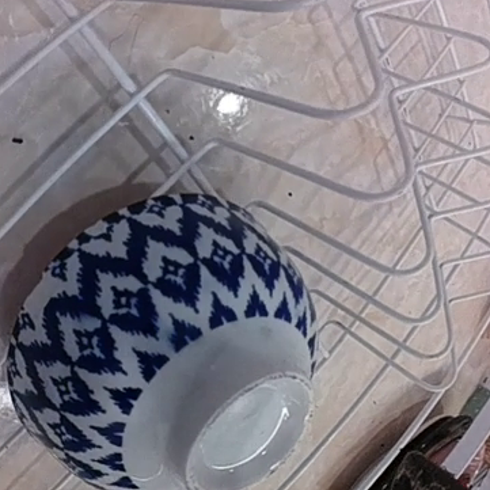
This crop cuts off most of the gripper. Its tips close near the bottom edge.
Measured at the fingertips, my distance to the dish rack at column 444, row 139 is 283 millimeters.
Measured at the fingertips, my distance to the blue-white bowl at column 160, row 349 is 38 millimeters.
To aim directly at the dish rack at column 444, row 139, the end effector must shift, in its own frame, up.
